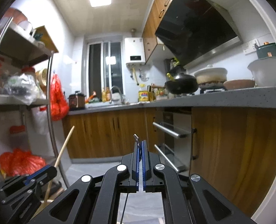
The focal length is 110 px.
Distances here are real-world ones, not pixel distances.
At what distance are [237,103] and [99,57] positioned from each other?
241.3cm

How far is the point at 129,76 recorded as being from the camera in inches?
80.35

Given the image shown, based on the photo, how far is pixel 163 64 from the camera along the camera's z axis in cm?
184.7

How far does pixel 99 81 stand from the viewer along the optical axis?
2098 mm

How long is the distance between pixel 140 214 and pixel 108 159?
3.259 ft

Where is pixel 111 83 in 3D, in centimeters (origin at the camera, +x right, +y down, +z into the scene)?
(-51.1, -54.3, 213.1)

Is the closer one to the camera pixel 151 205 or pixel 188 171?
pixel 188 171

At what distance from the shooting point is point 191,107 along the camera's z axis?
0.526m

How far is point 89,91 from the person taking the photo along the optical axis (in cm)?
207.6

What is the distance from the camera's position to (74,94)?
1.513m

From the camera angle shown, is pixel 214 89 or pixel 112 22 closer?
pixel 214 89

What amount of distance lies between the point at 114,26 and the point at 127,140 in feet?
7.031

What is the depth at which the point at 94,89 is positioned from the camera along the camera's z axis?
208.8 cm

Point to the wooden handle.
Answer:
[64, 146]

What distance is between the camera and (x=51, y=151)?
974 millimetres

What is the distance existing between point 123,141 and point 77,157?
2.480ft

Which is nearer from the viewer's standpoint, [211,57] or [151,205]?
[151,205]

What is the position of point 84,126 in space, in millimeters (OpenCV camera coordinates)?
(-719, 189, 1421)
